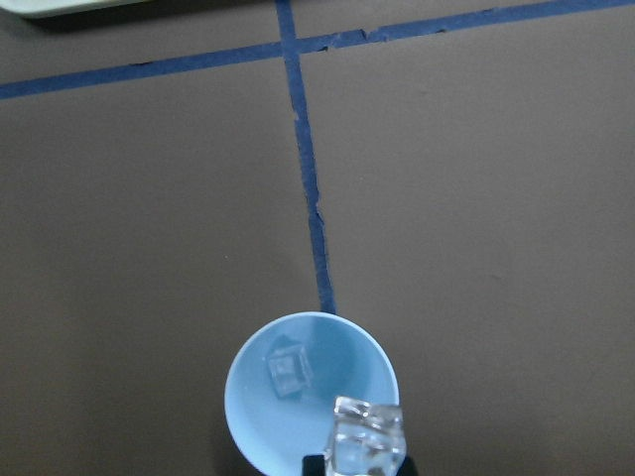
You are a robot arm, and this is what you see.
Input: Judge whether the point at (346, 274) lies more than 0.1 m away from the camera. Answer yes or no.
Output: yes
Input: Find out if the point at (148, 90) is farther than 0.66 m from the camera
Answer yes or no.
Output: no
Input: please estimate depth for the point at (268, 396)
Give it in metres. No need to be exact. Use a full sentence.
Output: Relative to the camera, the point at (268, 396) sits at a depth of 0.26 m.
